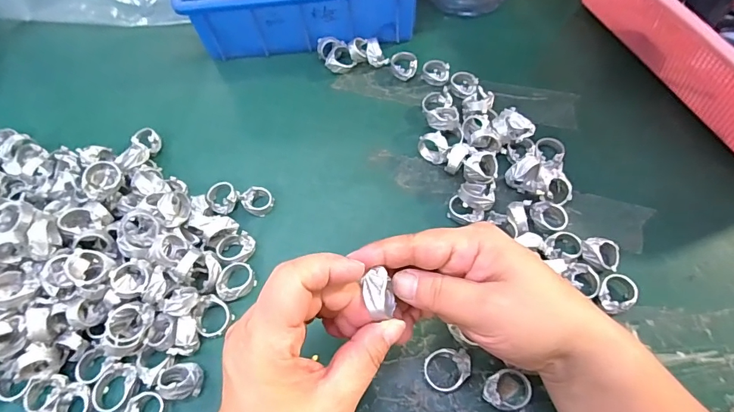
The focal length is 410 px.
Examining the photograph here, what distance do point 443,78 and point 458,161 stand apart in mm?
105

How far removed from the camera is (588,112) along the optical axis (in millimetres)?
374

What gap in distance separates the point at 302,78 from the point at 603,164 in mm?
296

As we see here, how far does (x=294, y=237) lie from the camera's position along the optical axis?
0.334 m

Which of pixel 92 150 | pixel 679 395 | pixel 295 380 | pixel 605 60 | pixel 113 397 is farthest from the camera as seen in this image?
pixel 605 60

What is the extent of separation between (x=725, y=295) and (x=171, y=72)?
53.8 centimetres

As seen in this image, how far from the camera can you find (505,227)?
32.1 centimetres

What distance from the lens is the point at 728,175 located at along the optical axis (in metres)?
0.339

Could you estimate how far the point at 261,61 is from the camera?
435 millimetres

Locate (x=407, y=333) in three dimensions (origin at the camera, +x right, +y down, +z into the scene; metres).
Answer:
(0.025, 0.077, 0.245)

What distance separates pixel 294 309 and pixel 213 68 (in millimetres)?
348

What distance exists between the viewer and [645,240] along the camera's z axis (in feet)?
1.031

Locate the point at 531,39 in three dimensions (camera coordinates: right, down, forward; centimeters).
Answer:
(17.1, -17.3, 42.2)

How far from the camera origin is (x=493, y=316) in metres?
0.200

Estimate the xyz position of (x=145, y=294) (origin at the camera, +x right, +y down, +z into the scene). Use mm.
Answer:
(-157, 63, 288)

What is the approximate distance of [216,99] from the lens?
422 mm

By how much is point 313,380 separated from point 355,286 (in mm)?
50

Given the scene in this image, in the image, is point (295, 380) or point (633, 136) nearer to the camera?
point (295, 380)

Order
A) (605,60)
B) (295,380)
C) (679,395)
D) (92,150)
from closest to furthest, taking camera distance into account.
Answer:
(295,380) < (679,395) < (92,150) < (605,60)

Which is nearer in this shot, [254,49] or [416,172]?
[416,172]

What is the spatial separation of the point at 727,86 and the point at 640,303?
182 millimetres

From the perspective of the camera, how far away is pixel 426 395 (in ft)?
0.897
